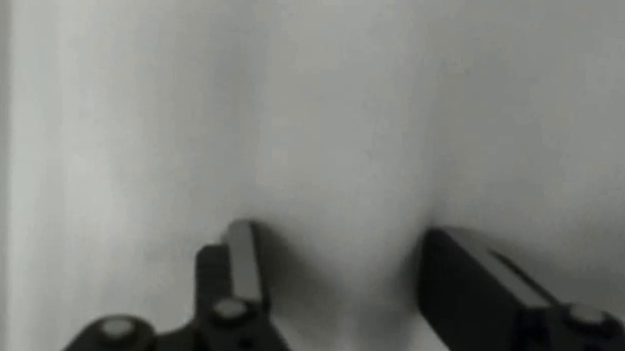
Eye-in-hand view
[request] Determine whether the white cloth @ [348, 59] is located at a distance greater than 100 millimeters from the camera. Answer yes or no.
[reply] yes
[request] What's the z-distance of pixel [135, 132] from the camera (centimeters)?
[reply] Maybe 16.2 centimeters.
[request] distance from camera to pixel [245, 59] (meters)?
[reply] I'd estimate 0.159 meters.
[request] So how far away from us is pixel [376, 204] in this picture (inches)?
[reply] 6.7 inches.
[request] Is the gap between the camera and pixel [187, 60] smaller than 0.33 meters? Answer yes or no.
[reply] yes
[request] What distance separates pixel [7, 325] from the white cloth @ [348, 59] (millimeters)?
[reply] Roughly 104 millimeters.
